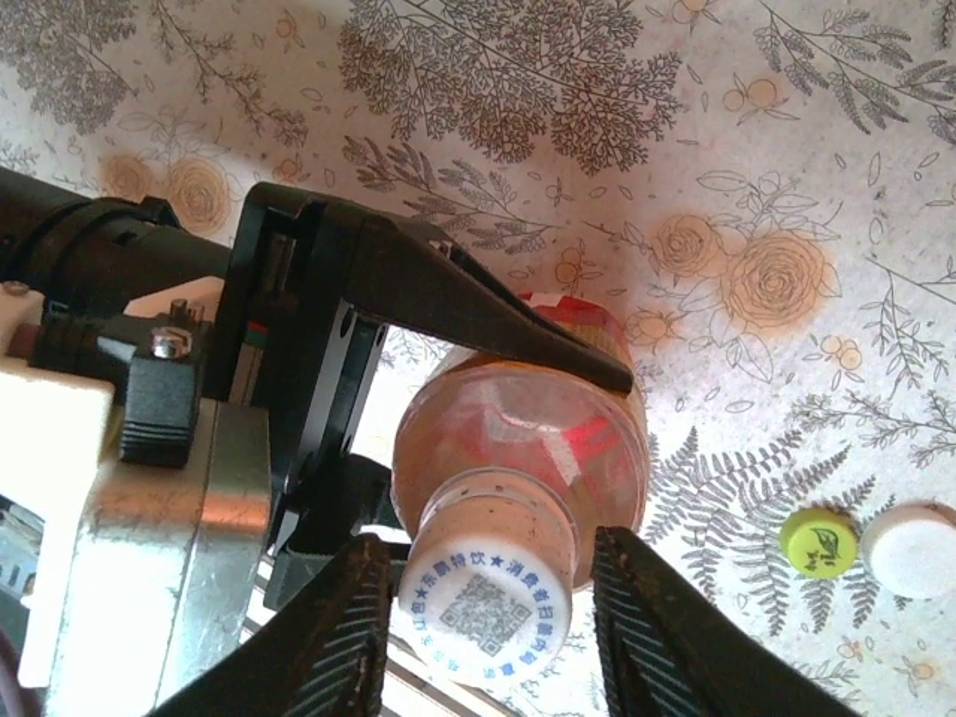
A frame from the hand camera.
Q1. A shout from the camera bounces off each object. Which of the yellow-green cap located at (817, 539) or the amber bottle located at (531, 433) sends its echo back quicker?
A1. the amber bottle

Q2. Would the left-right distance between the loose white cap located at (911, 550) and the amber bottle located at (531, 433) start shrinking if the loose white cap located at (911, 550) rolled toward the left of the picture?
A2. yes

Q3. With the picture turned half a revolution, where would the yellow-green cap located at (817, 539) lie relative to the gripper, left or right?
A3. left

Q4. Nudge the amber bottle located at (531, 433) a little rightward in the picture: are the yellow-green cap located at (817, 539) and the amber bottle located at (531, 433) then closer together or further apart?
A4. closer together

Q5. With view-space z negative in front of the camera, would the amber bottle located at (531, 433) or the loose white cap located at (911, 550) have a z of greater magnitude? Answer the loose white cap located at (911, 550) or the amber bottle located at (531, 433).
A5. the loose white cap

